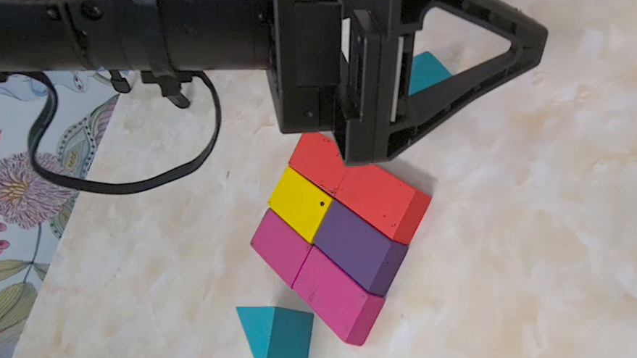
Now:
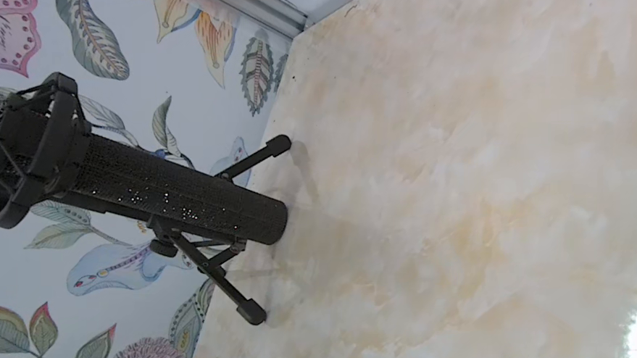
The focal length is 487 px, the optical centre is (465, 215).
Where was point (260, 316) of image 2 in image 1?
[183, 103]
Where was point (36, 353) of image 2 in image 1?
out of view
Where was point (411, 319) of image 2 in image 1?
hidden
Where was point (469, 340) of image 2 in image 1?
hidden
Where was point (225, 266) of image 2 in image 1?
[129, 84]
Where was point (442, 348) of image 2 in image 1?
hidden
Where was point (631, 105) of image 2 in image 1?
out of view
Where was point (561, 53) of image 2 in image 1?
out of view
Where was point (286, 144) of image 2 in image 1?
out of view
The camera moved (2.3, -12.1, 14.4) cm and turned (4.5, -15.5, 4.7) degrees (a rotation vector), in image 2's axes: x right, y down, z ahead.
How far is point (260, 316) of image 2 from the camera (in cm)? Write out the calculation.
In image 1: (183, 103)
Lens distortion: small, but non-square pixels can throw off triangulation
Estimated depth ≈ 39.6 cm
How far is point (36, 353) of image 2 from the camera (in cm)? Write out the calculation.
In image 1: out of view, so can't triangulate
Estimated depth ≈ 52.0 cm
